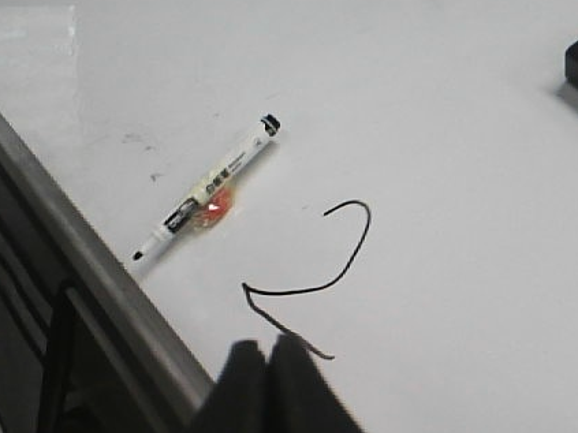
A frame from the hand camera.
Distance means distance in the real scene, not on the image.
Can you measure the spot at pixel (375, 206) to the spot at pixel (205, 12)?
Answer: It's about 0.300 metres.
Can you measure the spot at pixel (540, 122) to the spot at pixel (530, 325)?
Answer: It's about 0.132 metres.
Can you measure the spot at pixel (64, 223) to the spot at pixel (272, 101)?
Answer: It's about 0.195 metres.
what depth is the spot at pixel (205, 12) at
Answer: I'd estimate 0.620 metres.
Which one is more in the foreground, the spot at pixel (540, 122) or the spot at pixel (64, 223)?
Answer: The spot at pixel (540, 122) is nearer the lens.
